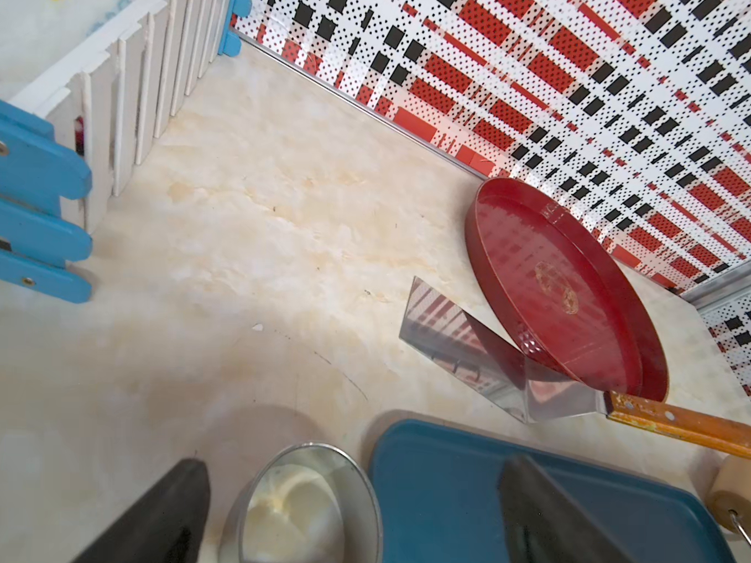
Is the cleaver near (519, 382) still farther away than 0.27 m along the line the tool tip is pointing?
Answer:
nope
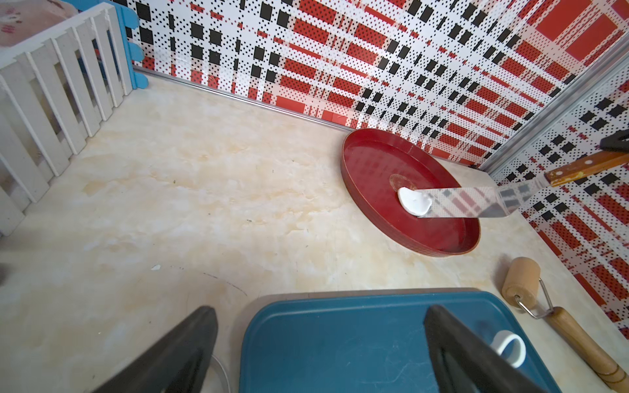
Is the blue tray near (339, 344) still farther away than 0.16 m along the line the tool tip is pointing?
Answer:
nope
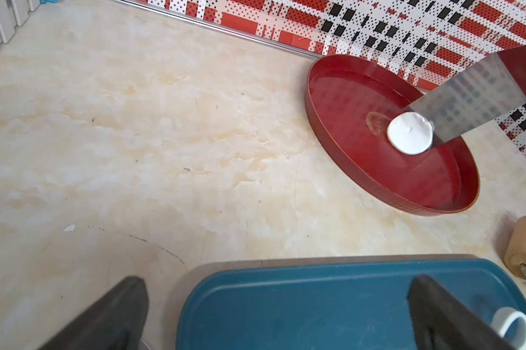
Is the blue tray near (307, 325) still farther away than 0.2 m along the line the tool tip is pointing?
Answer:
nope
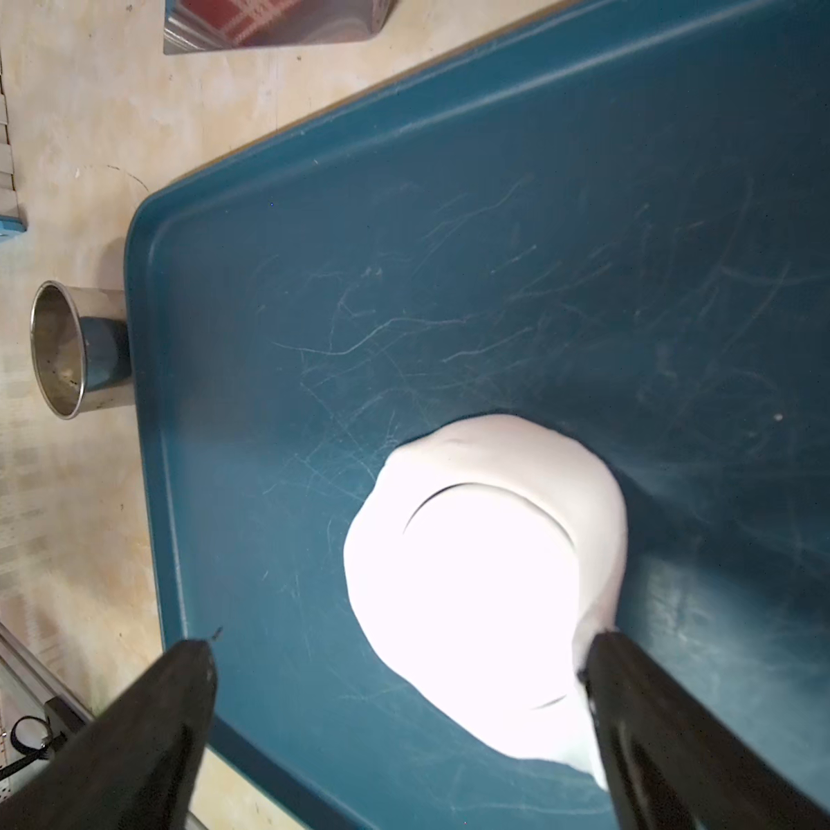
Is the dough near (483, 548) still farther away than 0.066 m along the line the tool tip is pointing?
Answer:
nope
